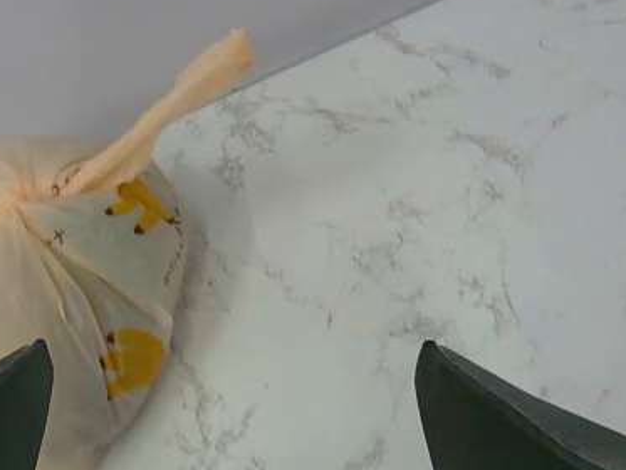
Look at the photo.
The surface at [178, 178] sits 0.62m from the camera.
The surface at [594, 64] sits 0.53m from the camera.
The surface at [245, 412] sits 0.44m from the camera.
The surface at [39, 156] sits 0.46m from the camera.
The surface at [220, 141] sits 0.63m from the camera.
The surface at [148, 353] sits 0.44m from the camera.
